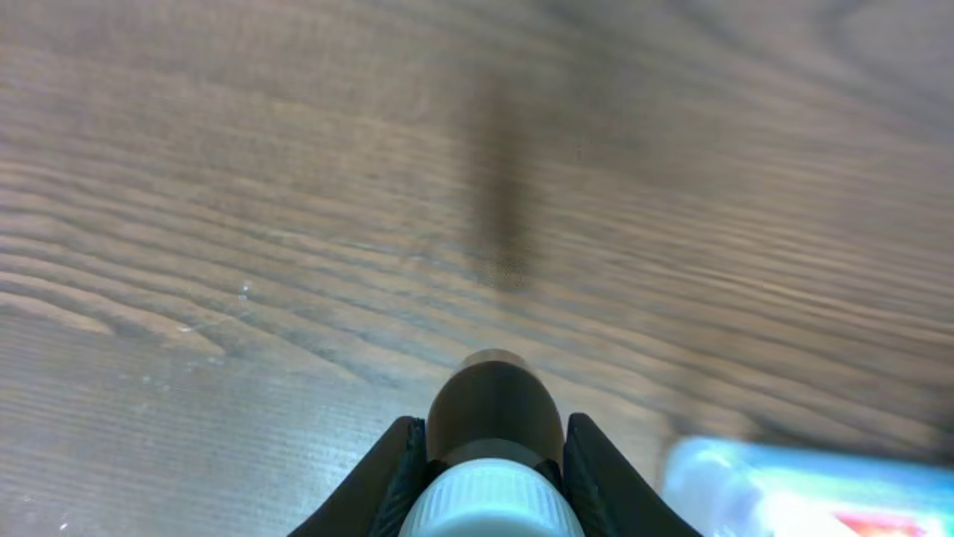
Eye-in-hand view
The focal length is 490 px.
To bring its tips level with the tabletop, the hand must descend 16.5 centimeters.
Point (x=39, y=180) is 0.0 centimeters above the tabletop.
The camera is 26.1 centimeters above the tabletop.
